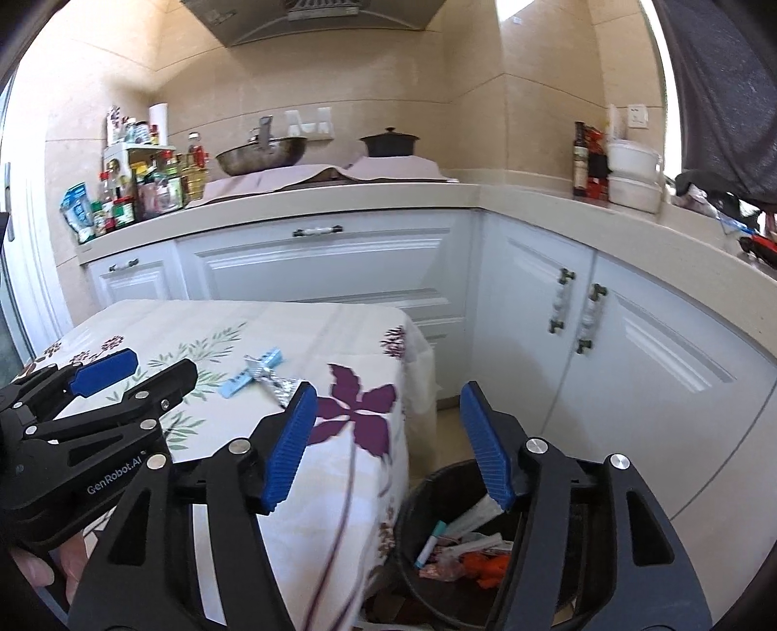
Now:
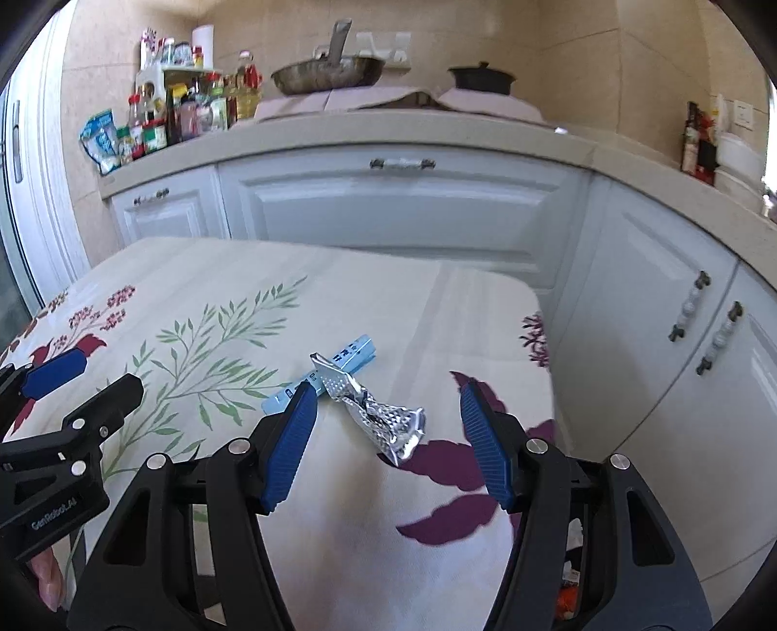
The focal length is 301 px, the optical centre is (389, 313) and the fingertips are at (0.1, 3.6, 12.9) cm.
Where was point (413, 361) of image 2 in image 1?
[306, 360]
